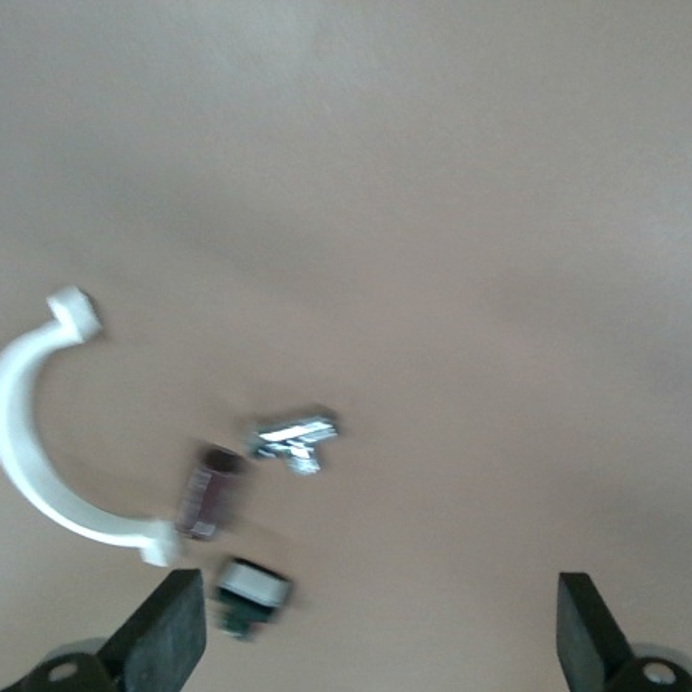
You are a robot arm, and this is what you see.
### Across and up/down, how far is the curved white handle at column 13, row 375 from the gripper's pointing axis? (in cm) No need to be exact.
Shift 26 centimeters left and 4 centimeters up.

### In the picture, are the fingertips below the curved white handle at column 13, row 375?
Yes.

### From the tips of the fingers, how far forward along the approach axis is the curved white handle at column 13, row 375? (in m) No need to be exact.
0.24 meters more.

